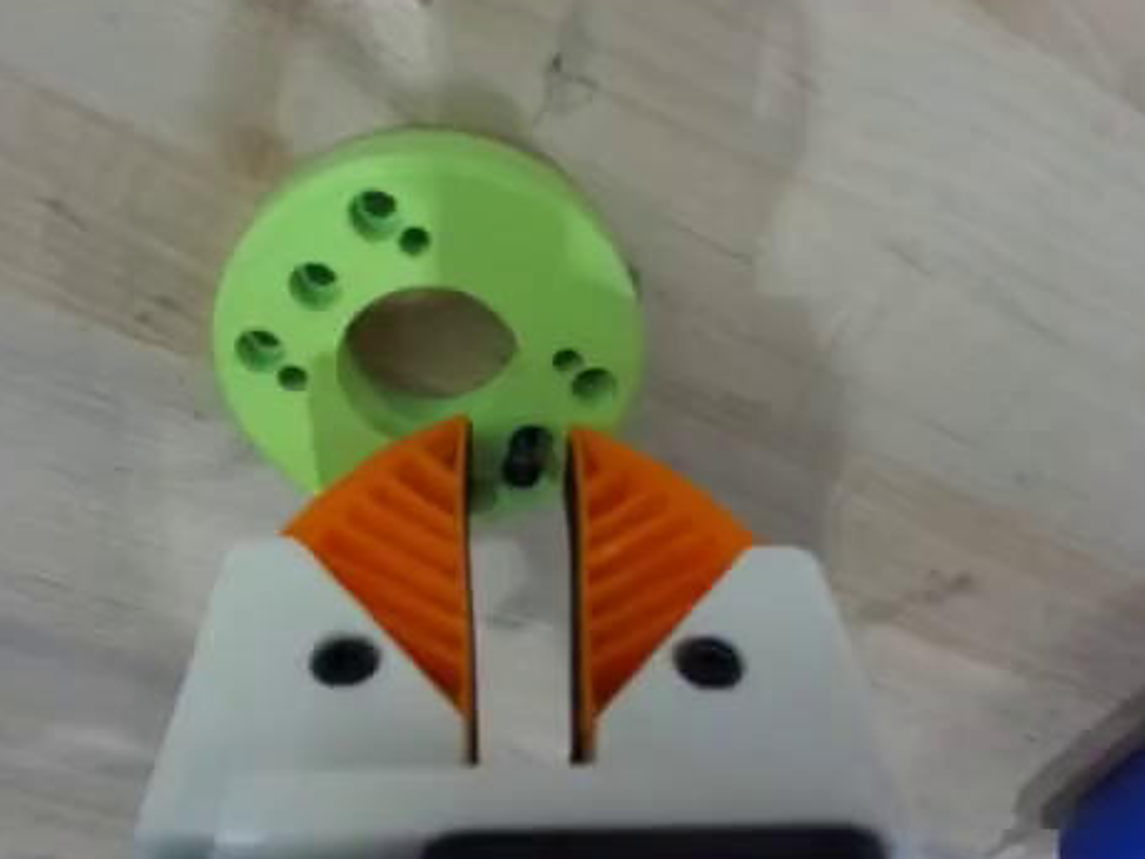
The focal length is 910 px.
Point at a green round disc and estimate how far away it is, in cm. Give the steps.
Location: (424, 207)
Endpoints: (220, 289), (640, 344)
Apparent size = sqrt((640 - 220)**2 + (344 - 289)**2) = 424 px
Physical size ~ 8.4 cm
Distance = focal length * physical size / apparent size = 910 * 8.4 / 424 = 18.0 cm
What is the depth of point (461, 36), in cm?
17.0
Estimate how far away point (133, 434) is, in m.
0.216
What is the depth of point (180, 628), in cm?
25.2
